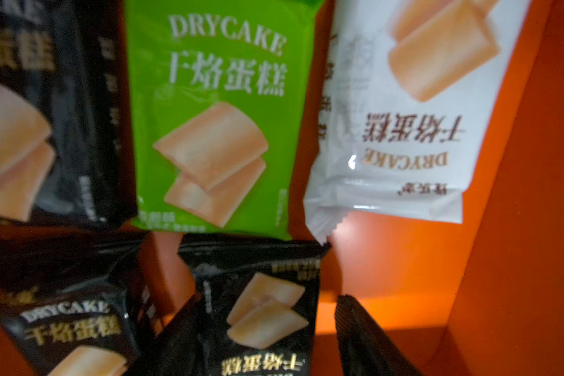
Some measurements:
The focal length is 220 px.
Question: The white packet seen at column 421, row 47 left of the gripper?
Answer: no

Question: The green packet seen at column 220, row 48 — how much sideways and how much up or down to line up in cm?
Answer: 1.3 cm to the left; 9.1 cm up

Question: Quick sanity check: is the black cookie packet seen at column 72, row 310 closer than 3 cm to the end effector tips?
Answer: no

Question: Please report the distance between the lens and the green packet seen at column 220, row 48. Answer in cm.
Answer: approximately 5.3 cm

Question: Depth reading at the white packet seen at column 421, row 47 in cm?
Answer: approximately 5.3 cm

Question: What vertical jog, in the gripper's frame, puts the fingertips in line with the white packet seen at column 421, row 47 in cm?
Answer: 9.1 cm up

